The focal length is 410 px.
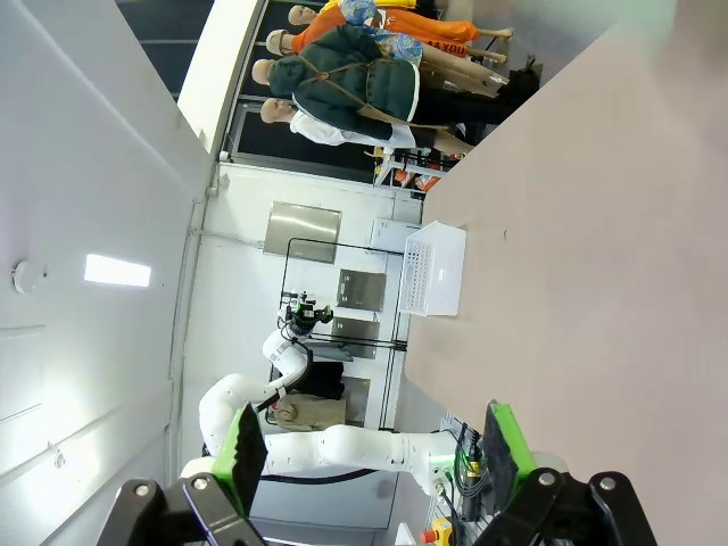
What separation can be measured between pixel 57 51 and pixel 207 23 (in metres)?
2.852

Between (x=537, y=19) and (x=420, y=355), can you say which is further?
(x=537, y=19)

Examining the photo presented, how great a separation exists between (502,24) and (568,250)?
10.140 feet

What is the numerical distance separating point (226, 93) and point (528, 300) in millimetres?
4122

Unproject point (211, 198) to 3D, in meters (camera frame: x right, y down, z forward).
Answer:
(-1.670, -0.965, 4.157)

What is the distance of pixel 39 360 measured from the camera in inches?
67.07

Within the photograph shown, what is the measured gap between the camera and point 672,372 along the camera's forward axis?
29.9 centimetres

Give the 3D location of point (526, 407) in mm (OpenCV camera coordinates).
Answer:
(231, 173, 554)

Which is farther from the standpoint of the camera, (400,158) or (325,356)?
(325,356)

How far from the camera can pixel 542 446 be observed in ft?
1.616

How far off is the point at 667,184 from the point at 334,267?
4.046 m

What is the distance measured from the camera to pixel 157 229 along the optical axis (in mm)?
3147

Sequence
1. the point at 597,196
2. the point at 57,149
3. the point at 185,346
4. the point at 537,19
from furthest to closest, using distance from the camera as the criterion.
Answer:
the point at 185,346, the point at 537,19, the point at 57,149, the point at 597,196

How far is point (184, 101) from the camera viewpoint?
3.638 metres

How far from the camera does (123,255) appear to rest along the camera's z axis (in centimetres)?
259.9

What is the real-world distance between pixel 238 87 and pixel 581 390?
458.0 cm

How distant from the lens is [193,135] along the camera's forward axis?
3501mm

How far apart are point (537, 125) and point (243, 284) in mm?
3898

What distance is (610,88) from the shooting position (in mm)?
417

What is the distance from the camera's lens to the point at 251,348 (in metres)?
4.154

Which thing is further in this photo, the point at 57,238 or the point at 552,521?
the point at 57,238

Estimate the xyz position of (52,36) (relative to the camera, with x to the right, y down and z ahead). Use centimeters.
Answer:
(-148.0, -118.6, 126.3)

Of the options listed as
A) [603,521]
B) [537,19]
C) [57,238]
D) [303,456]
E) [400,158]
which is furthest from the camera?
[400,158]
